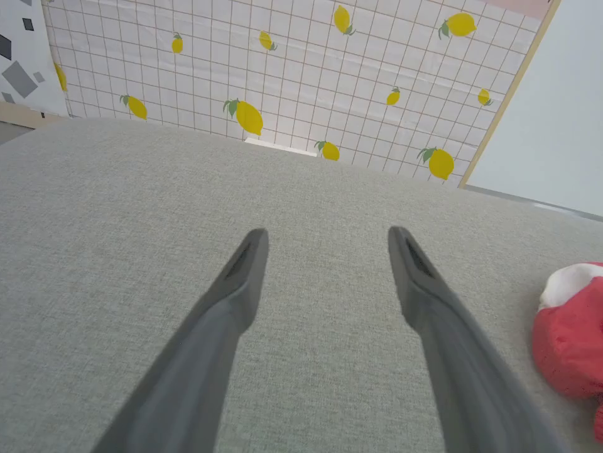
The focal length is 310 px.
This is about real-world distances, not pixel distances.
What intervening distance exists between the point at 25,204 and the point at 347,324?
27.5 centimetres

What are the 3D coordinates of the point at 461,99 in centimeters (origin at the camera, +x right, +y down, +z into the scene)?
(42.3, -33.8, 78.4)

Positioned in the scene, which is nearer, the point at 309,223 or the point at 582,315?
the point at 582,315

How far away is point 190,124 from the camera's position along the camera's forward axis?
0.928 metres

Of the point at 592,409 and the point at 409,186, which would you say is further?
the point at 409,186

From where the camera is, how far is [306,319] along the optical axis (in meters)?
0.206

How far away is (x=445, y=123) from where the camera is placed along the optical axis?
0.825 m

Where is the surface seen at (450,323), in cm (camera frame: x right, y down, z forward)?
(3.6, 2.3, 7.3)

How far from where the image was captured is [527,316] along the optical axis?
0.783 feet

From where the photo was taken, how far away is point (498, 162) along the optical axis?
41.04 inches

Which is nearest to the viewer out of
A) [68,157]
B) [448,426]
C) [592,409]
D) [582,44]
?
[448,426]

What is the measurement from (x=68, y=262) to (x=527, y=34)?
3.175ft

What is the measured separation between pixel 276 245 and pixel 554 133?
45.39 inches

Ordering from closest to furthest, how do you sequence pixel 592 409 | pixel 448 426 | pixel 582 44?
pixel 448 426, pixel 592 409, pixel 582 44

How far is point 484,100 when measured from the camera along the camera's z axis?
2.546ft

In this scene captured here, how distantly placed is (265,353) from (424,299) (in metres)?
0.128

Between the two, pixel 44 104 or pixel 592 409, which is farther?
pixel 44 104

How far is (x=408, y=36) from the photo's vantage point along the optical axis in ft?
2.354

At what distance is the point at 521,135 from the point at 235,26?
94.8cm

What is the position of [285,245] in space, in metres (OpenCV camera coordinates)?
(-0.014, 0.015, 0.256)

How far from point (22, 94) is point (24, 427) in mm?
1197

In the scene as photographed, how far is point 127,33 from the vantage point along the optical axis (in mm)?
795

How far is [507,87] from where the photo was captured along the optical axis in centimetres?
75.1
